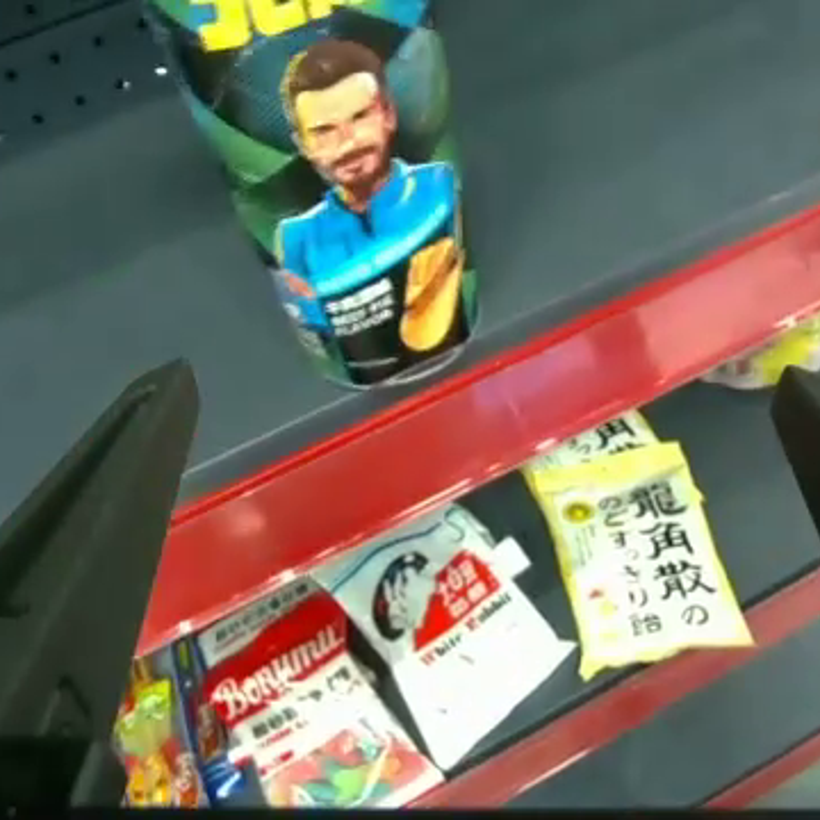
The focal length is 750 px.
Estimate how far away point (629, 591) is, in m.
0.595
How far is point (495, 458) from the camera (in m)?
0.261
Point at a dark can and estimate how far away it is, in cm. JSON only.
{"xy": [310, 76], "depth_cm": 17.2}
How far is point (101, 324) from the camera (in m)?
0.305
